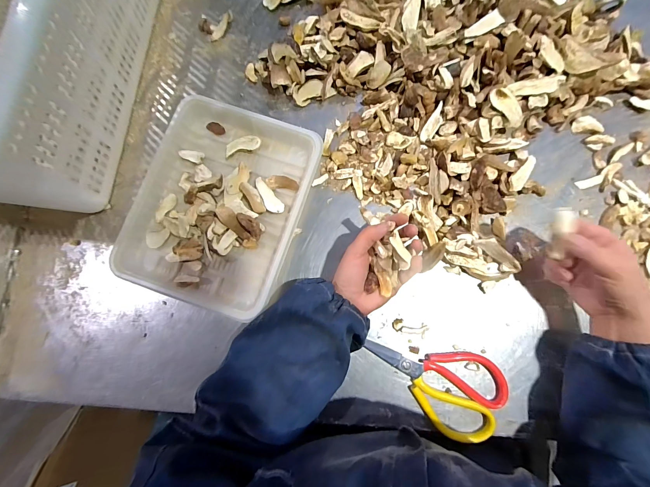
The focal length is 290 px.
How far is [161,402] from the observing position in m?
0.36

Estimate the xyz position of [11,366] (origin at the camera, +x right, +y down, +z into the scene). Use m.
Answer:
(-0.418, 0.165, 0.384)

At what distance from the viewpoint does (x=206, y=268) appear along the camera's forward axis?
384mm

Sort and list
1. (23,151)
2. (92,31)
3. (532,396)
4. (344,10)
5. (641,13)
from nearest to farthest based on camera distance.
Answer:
(23,151) < (92,31) < (532,396) < (344,10) < (641,13)

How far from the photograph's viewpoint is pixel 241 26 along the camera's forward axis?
1.450 ft

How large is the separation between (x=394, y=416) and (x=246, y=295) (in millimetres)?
241

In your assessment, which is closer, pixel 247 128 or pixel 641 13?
pixel 247 128

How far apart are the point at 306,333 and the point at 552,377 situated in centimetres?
31.7

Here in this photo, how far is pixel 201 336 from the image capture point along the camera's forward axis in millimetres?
379

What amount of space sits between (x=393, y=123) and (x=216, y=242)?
11.60 inches

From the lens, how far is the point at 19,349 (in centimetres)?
38.5

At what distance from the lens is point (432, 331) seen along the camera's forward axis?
37.0 centimetres

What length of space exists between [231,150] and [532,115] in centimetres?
43.1

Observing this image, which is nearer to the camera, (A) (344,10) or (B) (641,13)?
(A) (344,10)

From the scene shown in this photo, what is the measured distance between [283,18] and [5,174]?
0.40 meters

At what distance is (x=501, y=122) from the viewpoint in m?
0.40

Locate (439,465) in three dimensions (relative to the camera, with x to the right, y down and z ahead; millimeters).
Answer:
(90, 174, 225)

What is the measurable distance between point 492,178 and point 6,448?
0.99 m

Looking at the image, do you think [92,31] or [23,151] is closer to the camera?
[23,151]

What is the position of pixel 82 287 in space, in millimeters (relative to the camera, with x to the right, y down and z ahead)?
(-329, 59, 390)

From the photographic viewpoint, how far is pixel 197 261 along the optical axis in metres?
0.38

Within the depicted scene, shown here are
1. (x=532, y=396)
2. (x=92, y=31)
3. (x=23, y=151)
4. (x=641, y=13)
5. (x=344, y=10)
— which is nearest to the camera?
(x=23, y=151)

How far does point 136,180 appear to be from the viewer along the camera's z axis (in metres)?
0.40
